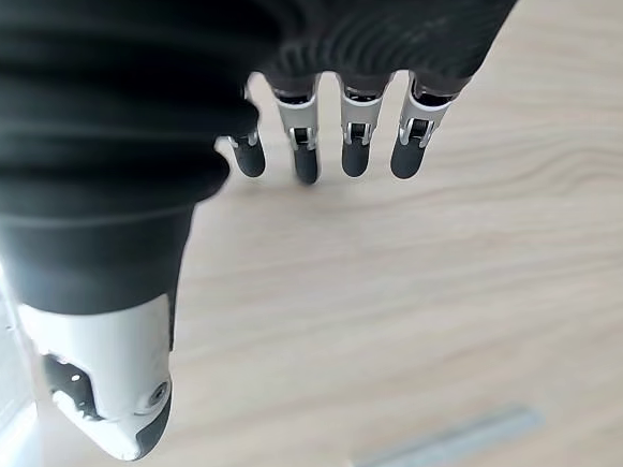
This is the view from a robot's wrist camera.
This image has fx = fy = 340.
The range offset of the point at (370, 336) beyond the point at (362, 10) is 20.1 cm.
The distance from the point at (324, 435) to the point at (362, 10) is 26.2 cm.
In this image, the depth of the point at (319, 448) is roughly 24.3 cm.
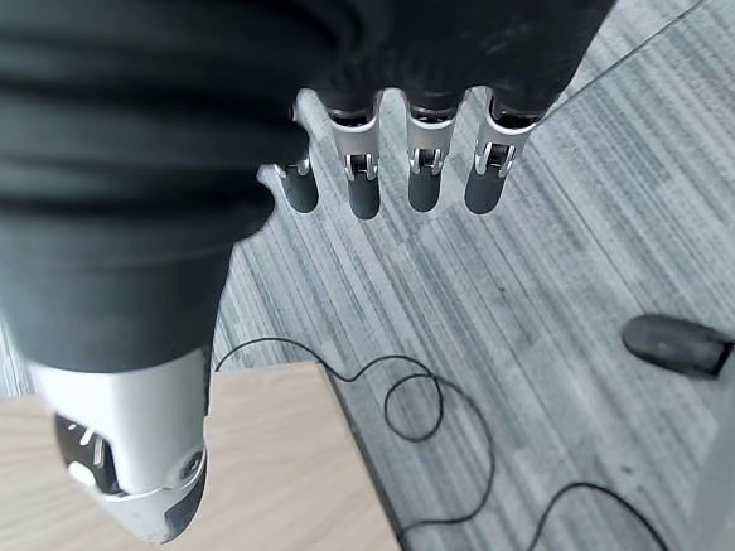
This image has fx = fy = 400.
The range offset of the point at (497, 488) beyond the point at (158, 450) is 56.3 cm.
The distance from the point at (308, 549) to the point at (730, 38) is 87.6 cm.
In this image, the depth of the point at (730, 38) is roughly 54.3 cm.
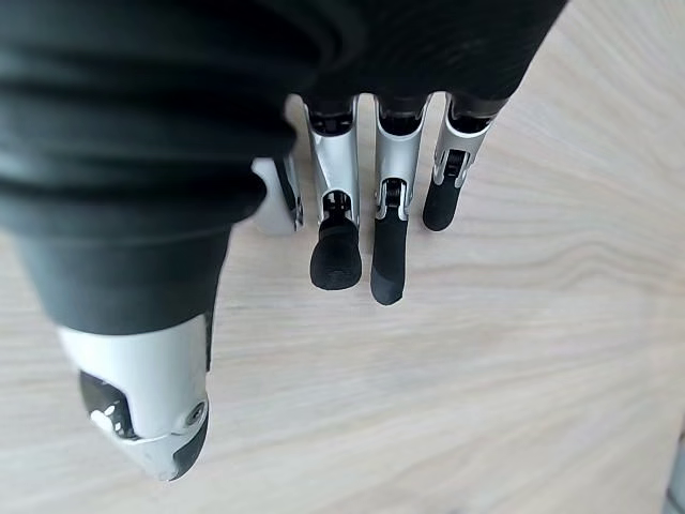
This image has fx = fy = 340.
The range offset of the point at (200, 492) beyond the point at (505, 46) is 8.8 cm.
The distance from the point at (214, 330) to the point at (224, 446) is 5.6 cm.
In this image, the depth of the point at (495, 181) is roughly 22.1 cm.
